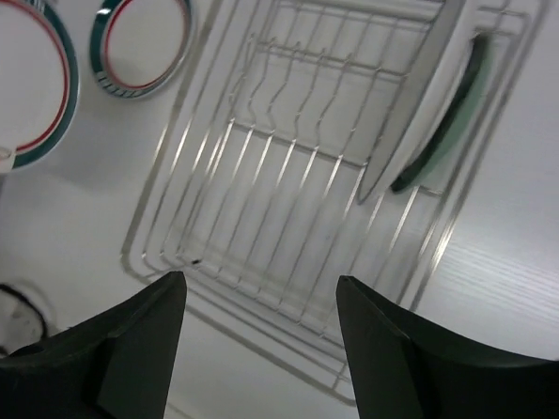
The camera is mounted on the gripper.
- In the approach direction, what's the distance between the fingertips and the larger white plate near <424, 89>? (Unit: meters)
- 0.136 meters
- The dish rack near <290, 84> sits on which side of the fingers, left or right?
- right
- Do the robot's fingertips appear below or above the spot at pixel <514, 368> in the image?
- above
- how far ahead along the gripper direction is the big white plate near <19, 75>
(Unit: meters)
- 0.314 meters
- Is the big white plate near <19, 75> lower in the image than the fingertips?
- no
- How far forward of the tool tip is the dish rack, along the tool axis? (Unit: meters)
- 0.370 meters
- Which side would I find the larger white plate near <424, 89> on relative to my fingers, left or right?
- right
